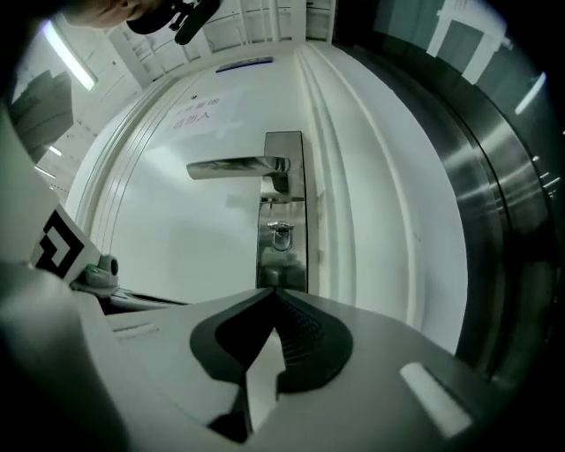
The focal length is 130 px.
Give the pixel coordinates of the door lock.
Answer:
[282, 259]

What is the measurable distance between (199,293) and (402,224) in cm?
29.9

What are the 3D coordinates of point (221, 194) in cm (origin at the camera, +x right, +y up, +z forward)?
(-10.2, 5.1, 21.6)

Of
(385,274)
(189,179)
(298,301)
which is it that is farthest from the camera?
(189,179)

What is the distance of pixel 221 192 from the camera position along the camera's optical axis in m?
0.218

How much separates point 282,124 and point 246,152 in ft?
0.336

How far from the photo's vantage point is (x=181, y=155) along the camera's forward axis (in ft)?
0.830

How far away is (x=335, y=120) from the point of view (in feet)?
0.632

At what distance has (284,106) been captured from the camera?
26.4cm

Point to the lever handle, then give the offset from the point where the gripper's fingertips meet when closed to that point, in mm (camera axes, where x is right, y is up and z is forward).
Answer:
[237, 167], offset (-43, 119, 38)

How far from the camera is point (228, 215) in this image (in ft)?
0.674

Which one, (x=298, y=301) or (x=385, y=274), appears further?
(x=385, y=274)

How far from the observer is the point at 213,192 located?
0.219m

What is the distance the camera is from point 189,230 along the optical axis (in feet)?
0.671

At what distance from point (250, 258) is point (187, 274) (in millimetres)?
114

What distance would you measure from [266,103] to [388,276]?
1.411 feet

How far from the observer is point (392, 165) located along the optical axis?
0.479 ft

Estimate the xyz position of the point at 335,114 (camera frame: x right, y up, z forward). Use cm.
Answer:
(10.3, 20.4, 19.6)

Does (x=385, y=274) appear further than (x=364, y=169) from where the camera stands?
No
